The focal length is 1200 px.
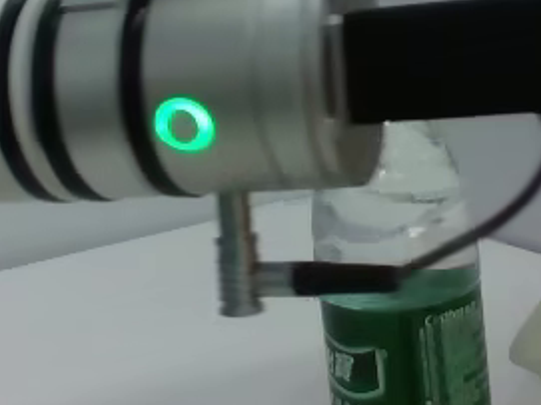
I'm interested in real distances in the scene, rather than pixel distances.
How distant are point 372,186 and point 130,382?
0.24m

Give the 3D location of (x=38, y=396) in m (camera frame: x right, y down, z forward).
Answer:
(-0.116, 0.097, 0.613)

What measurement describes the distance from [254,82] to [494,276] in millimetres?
439

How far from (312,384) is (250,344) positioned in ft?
0.23

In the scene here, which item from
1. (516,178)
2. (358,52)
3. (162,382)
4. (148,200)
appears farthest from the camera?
(148,200)

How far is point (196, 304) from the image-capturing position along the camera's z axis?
2.382ft

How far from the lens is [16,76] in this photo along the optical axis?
1.058 feet

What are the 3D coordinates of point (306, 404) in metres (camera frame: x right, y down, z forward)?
(0.016, 0.093, 0.568)

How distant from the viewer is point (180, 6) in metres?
0.32

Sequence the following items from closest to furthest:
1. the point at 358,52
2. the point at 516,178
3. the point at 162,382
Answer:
the point at 358,52 → the point at 162,382 → the point at 516,178

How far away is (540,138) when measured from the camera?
726 mm

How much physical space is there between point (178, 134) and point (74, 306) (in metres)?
0.45

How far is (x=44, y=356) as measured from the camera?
2.193ft

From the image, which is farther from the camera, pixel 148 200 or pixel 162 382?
pixel 148 200

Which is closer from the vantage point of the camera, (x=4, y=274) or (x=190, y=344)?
(x=190, y=344)

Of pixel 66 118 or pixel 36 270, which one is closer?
pixel 66 118

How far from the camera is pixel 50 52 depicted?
32.1 cm

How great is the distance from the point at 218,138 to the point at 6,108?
60 mm

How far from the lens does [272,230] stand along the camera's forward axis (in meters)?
0.87

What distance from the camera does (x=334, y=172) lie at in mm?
313

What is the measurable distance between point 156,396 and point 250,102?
31.7cm

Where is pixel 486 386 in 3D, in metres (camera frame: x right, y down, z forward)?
(0.078, 0.066, 0.450)

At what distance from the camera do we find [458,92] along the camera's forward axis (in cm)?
30.1
